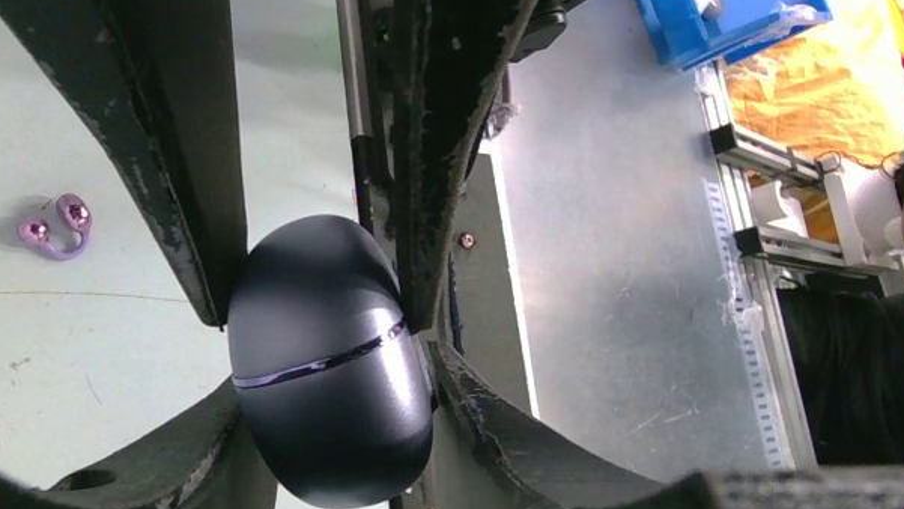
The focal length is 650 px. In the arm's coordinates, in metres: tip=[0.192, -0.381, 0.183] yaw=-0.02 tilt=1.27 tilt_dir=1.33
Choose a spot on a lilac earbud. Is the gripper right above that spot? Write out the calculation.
Lilac earbud: pixel (74, 211)
Where the gripper would land: (132, 426)
Offset right in the image ≈ -0.039 m
Offset up in the image ≈ 0.089 m
Image right, in the arm's axes = (cos(yaw), sin(yaw)) = (cos(-0.02), sin(-0.02)) = (1.000, -0.020)
Image up, in the arm's axes = (-sin(yaw), cos(yaw)) = (0.020, 1.000)
Move = offset right × image right + offset up × image up = -0.039 × (1.000, -0.020) + 0.089 × (0.020, 1.000) = (-0.037, 0.090) m
Target = tip + move = (0.192, -0.381) + (-0.037, 0.090) = (0.155, -0.291) m
Length of the move = √((-0.037)² + 0.090²) = 0.097 m
Lined up (within 0.02 m)? 0.097 ≥ 0.02, so no
